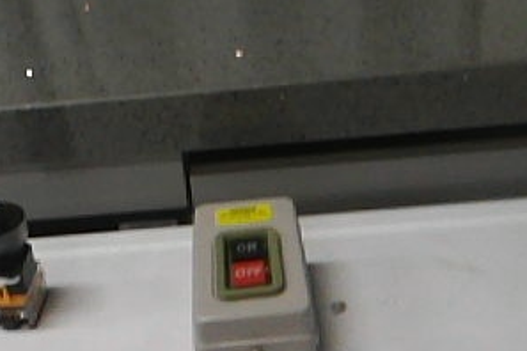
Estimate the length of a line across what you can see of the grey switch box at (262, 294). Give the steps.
Real span ≈ 5.5 cm
Endpoints: (193, 298), (309, 292)
Span in the image = √((309 − 193)² + (298 − 292)²) = 116 px
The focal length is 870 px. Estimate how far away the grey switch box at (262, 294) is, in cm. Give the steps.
Depth = focal length × real span ÷ span in the image = 870 × 5.5 ÷ 116 = 41.2 cm
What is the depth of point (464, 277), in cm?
49.4
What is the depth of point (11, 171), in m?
0.557
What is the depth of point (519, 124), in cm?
54.1
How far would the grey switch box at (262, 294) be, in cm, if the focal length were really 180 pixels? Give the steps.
Depth = focal length × real span ÷ span in the image = 180 × 5.5 ÷ 116 = 8.5 cm
